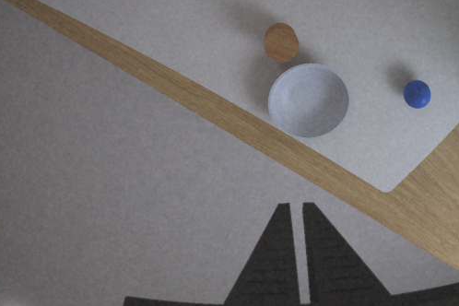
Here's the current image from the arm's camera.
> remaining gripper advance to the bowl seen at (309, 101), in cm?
27.9 cm or so.
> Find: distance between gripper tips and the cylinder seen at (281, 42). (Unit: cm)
approx 24.1 cm
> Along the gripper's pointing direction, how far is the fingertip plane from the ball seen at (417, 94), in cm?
Roughly 24.5 cm ahead of the tips.
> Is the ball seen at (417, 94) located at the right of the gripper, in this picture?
Yes
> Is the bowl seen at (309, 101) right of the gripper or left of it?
The bowl seen at (309, 101)? right.
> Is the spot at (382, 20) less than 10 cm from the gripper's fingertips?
No
